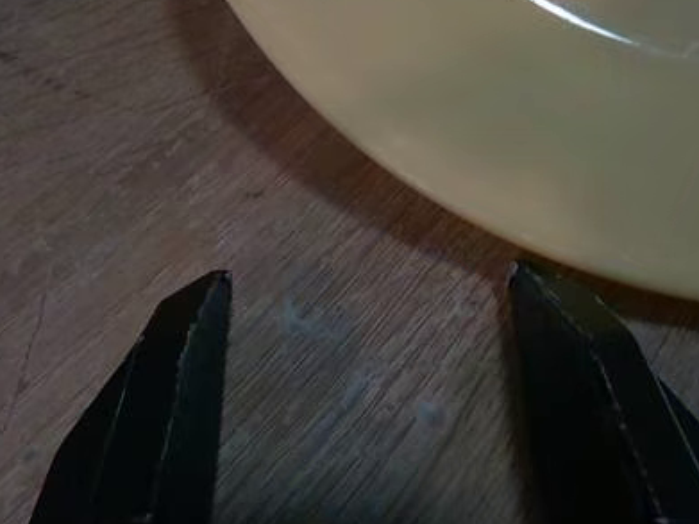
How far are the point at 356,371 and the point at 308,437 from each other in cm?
1.2

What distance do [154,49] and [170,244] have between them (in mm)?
51

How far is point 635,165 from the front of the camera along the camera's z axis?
0.108 meters

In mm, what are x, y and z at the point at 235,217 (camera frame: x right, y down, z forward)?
(-20, -8, 127)

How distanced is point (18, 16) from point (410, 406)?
0.128m

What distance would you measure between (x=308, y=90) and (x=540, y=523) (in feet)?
0.232

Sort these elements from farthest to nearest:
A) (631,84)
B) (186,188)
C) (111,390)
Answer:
(186,188) → (631,84) → (111,390)

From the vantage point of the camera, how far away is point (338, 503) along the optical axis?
0.334ft

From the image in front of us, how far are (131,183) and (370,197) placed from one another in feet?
0.148

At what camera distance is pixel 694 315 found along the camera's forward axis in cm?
10.1

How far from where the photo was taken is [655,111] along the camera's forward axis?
0.108 metres

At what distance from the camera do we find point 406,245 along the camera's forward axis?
0.394ft

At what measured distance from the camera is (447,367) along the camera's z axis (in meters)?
0.111

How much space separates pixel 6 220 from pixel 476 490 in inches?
3.72

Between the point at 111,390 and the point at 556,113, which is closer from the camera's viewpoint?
the point at 111,390

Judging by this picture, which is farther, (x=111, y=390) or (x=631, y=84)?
(x=631, y=84)

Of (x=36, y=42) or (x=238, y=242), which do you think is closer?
(x=238, y=242)

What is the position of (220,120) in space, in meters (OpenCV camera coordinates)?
(-0.025, -0.027, 0.138)

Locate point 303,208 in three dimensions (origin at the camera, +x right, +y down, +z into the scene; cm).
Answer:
(-0.8, -0.9, 12.6)

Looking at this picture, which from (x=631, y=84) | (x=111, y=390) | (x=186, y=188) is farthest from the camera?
(x=186, y=188)

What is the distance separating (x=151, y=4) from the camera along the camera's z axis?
15.9 cm

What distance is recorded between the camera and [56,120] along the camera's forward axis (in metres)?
0.143

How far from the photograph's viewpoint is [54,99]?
14.7 centimetres
